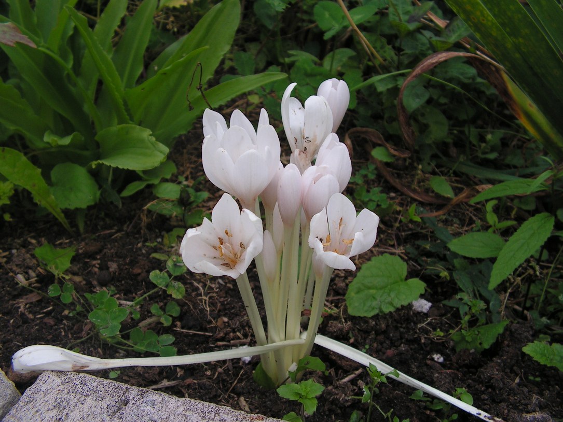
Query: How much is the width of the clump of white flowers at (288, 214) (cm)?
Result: 11.6 centimetres
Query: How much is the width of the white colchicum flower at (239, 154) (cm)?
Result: 4.8 centimetres
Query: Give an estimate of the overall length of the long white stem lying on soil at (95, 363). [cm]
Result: 18.6 centimetres
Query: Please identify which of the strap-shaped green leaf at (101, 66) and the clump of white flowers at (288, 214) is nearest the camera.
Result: The clump of white flowers
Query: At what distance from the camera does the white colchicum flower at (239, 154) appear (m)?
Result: 0.464 metres
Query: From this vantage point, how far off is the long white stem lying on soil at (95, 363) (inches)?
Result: 19.4 inches
